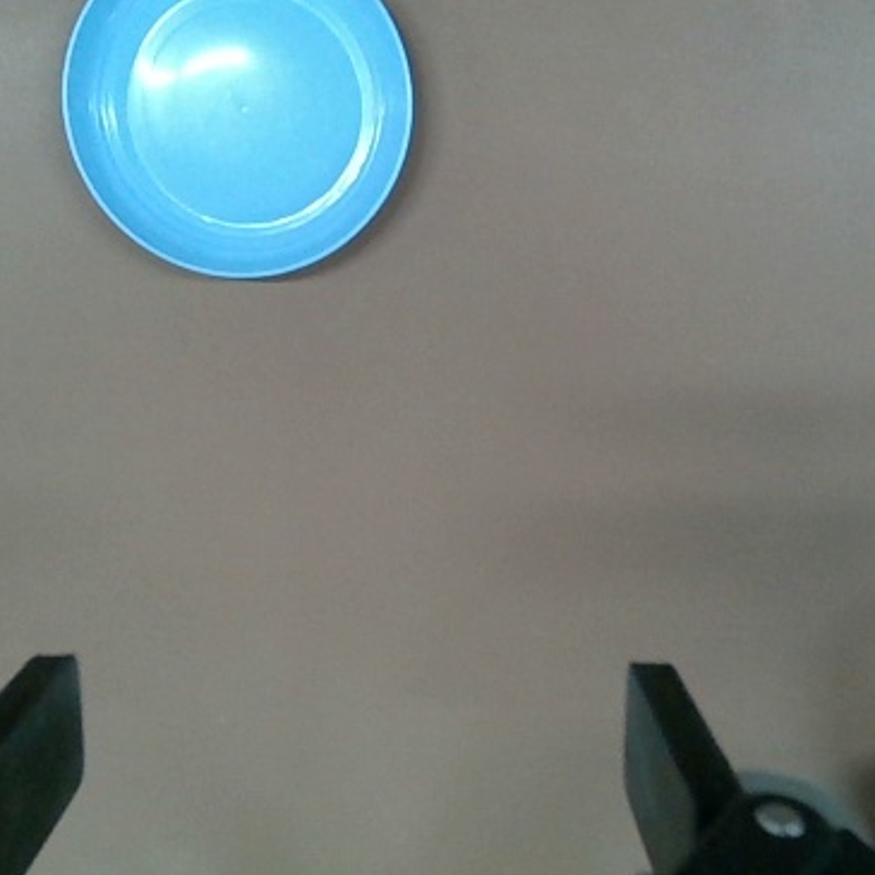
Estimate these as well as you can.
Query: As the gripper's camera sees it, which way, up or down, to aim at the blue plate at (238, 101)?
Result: Up.
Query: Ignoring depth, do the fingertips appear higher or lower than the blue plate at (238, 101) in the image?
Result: Lower.
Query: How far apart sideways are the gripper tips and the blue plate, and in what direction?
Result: 9.4 cm left.
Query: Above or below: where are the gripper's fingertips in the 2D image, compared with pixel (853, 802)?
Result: Above.
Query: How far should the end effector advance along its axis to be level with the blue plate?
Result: 40.1 cm.
